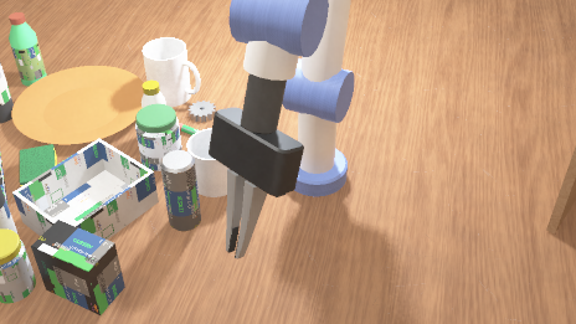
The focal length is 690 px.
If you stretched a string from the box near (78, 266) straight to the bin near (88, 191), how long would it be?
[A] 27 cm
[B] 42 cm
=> [A]
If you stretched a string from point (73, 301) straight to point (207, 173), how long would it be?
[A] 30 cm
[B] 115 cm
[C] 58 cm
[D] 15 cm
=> [A]
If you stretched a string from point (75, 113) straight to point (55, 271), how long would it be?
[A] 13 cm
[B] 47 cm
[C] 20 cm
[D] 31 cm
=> [B]
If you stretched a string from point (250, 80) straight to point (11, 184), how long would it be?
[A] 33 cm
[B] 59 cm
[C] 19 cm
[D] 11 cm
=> [B]
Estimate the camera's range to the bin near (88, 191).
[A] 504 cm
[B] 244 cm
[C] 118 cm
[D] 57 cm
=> [C]
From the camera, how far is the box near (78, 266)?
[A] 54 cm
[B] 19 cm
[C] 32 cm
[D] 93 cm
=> [D]
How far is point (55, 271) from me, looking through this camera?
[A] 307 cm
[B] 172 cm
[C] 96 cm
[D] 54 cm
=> [C]
